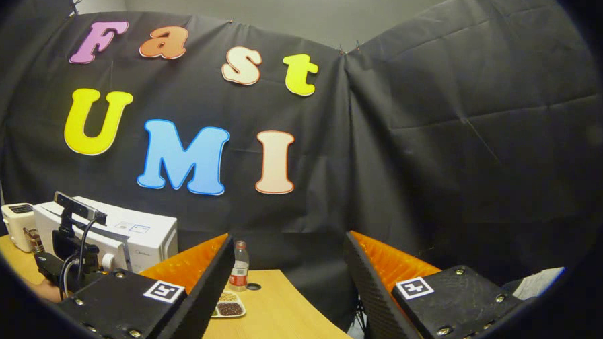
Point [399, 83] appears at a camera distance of 76.3 cm.
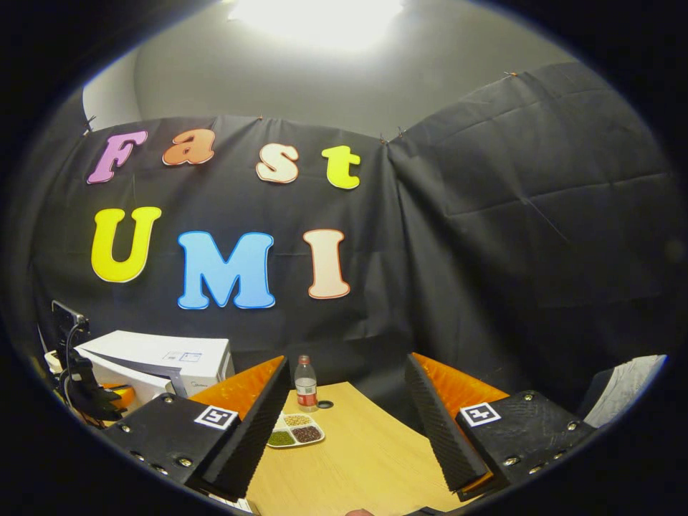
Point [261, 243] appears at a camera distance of 79.1 cm.
